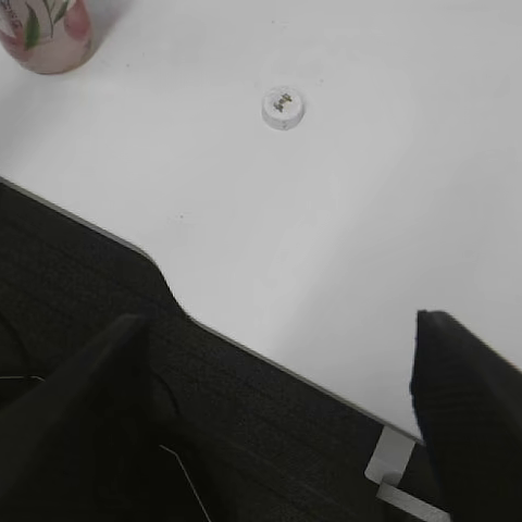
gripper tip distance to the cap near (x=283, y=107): 28.6 cm
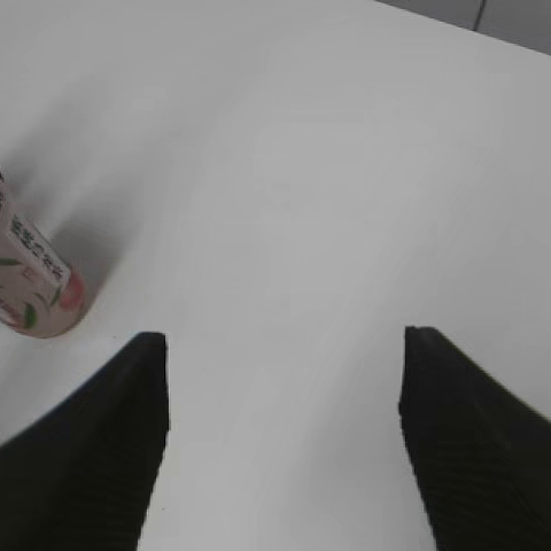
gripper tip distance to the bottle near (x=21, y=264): 28.8 cm
